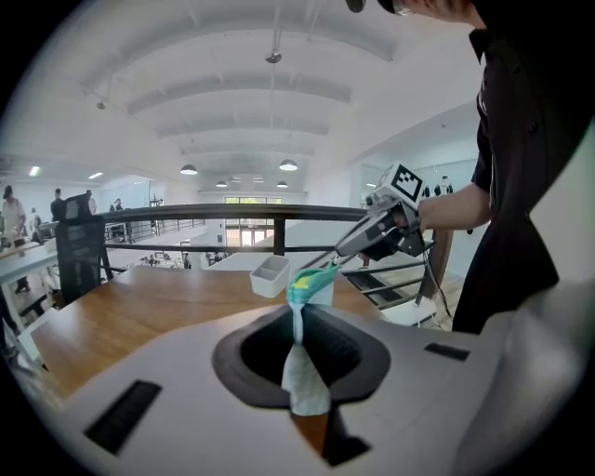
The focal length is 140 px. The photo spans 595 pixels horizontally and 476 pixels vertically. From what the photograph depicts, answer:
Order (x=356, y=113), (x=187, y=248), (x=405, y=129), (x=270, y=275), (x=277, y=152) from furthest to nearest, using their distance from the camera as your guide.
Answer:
(x=277, y=152) → (x=356, y=113) → (x=405, y=129) → (x=187, y=248) → (x=270, y=275)

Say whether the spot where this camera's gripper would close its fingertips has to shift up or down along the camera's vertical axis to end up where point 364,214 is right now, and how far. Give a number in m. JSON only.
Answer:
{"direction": "up", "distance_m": 0.178}

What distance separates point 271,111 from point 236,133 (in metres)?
1.355

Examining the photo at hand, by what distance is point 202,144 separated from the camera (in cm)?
362.6

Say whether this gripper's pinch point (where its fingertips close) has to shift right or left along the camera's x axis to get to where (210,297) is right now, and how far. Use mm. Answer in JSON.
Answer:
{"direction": "left", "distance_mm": 266}

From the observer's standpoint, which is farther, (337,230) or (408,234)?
(337,230)

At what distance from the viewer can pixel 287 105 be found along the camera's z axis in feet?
8.749

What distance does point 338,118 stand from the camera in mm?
2991

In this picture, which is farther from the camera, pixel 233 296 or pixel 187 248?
pixel 187 248

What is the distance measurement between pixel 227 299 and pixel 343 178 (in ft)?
12.259

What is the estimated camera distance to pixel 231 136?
357.0 cm

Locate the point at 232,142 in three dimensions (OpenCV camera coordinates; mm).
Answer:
(-2129, -3074, 3876)

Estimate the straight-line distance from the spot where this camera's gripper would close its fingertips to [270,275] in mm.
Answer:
354

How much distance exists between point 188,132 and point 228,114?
56.09 inches

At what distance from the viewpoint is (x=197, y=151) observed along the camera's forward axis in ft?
12.733

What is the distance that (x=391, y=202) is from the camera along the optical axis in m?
0.194

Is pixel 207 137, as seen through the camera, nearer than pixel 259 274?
No

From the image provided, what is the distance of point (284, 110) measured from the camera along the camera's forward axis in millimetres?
2824

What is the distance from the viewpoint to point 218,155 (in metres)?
4.403

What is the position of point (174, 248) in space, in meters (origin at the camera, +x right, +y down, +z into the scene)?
(-0.692, 0.075, 0.634)

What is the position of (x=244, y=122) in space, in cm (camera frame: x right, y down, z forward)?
(-148.9, -317.4, 312.8)

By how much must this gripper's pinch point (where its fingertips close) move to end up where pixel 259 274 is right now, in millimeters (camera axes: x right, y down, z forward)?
(-132, 77, 334)

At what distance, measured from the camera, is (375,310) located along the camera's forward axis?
0.331 meters

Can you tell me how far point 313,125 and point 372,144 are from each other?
2307 mm

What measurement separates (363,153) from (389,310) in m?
2.663

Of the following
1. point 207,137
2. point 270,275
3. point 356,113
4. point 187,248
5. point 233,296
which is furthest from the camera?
point 207,137

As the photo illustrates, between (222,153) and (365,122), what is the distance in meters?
4.728
